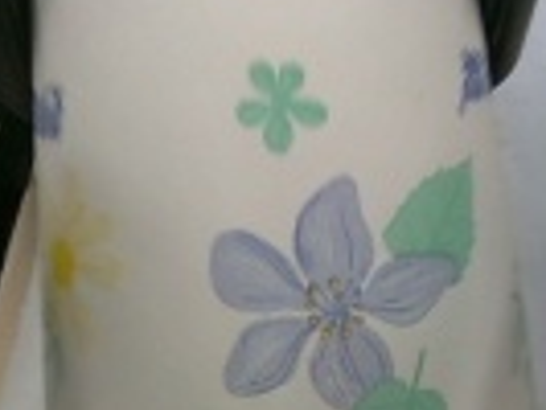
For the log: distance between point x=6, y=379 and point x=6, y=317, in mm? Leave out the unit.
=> 29
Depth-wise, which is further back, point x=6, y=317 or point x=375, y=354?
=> point x=6, y=317
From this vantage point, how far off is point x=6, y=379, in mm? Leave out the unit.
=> 278
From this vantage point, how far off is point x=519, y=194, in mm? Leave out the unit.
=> 328
